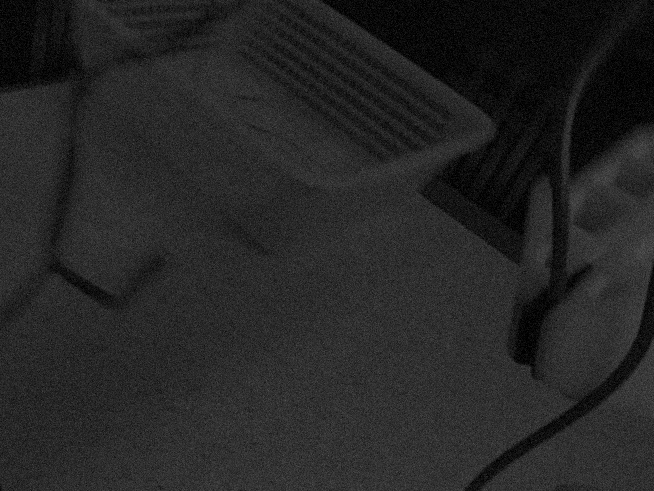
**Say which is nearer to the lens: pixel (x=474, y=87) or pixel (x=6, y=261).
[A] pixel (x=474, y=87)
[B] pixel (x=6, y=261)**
[B] pixel (x=6, y=261)

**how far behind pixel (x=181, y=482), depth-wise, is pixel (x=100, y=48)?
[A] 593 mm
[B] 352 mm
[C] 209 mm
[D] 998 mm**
[C] 209 mm

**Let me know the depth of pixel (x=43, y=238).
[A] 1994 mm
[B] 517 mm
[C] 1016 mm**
[B] 517 mm

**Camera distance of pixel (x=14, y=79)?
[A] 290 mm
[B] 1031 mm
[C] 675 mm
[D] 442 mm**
[C] 675 mm

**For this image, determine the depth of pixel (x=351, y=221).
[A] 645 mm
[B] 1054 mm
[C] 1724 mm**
[A] 645 mm

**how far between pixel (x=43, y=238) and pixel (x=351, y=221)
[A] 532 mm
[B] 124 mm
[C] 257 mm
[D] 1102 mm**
[C] 257 mm

